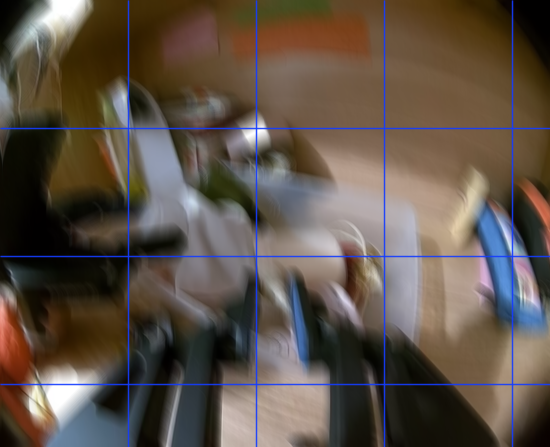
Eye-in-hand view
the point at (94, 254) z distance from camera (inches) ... 3.7
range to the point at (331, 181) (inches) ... 12.7
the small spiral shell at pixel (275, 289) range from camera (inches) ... 4.7
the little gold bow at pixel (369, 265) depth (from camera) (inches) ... 6.6
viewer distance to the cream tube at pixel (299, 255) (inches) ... 6.0
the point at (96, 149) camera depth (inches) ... 11.8
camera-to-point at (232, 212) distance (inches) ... 7.1
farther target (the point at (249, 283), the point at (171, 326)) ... point at (171, 326)
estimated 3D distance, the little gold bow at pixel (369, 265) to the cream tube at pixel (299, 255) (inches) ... 2.6
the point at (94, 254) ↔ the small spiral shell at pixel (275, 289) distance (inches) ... 4.5
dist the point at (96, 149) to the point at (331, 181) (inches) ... 18.1
